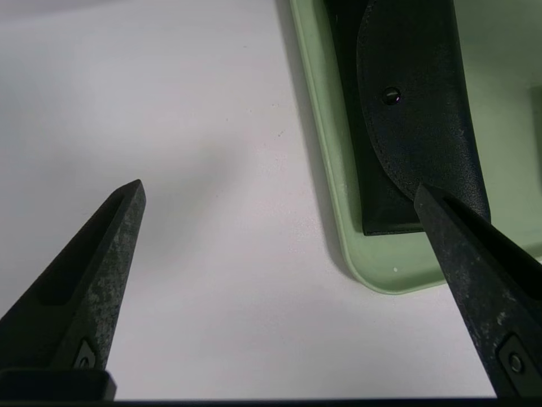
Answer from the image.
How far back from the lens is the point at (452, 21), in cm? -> 21.7 cm, roughly.
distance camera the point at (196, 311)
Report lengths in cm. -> About 23.5 cm.
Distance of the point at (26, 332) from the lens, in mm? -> 65 mm or so.
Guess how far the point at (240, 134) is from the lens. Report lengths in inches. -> Maybe 9.4 in.
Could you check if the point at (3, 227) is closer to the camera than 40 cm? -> yep
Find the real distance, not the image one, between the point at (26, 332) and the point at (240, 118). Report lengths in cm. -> Roughly 19.2 cm in a straight line.
